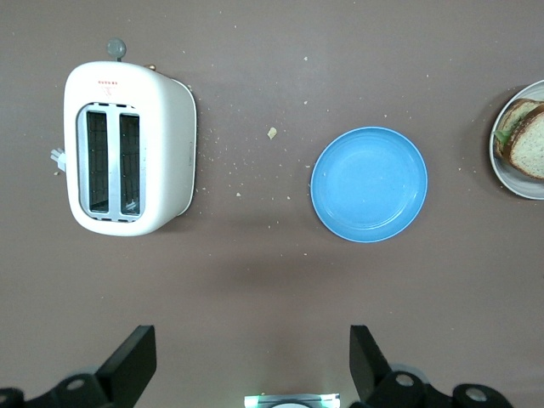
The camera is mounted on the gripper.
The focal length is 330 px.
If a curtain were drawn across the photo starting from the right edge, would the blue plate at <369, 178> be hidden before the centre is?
Yes
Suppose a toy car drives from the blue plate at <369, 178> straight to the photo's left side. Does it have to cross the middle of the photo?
Yes
